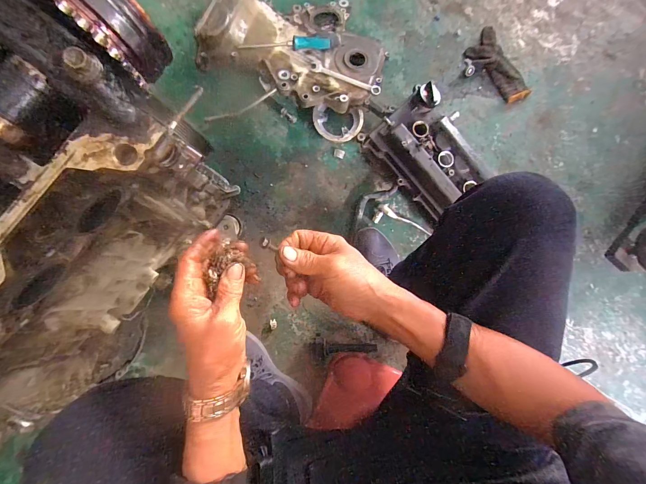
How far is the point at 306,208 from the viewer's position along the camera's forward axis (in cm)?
70.1

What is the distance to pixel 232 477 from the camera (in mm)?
254

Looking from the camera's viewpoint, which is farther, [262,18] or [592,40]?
[592,40]

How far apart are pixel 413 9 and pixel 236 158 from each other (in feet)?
1.84

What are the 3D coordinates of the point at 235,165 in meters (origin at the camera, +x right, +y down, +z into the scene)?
(-0.206, -0.181, 0.691)

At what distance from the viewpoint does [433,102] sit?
0.62 m

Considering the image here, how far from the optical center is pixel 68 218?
22.2 cm

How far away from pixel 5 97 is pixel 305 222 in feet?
1.81

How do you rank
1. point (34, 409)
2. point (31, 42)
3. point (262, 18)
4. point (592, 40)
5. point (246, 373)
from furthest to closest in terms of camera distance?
point (592, 40) > point (262, 18) > point (34, 409) > point (246, 373) > point (31, 42)

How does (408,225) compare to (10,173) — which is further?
(408,225)

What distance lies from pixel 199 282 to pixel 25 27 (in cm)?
19.2

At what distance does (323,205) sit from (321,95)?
0.787 feet

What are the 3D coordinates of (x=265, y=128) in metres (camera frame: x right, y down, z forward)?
(-0.137, -0.269, 0.696)

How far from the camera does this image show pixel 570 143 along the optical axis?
0.70 metres

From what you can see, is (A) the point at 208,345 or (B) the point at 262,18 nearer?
(A) the point at 208,345

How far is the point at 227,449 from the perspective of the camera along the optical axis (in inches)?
10.07

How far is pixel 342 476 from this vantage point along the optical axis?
33.8 cm

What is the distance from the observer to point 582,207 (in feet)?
2.34

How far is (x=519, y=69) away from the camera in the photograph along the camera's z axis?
2.391ft

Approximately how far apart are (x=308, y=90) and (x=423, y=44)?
0.32m

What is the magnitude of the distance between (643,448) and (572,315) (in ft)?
2.12

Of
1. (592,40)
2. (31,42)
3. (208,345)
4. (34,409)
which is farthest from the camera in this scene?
(592,40)

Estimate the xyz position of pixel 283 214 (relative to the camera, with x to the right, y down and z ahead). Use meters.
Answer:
(-0.093, -0.065, 0.697)
